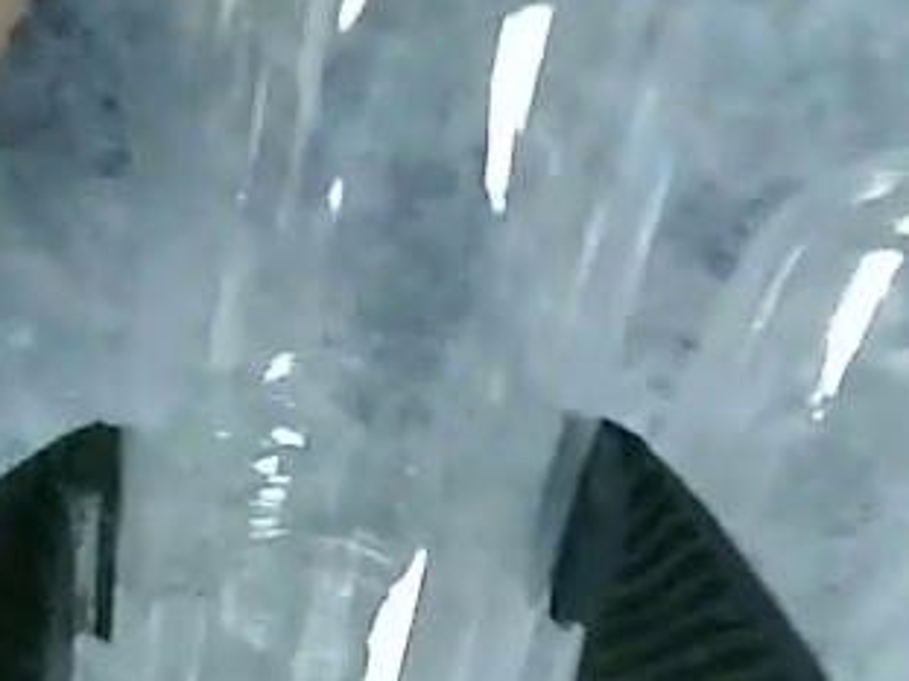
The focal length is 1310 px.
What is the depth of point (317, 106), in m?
0.12
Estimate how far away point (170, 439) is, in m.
0.13
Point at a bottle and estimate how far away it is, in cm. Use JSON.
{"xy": [416, 156], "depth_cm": 12.4}
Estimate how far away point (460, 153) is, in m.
0.12
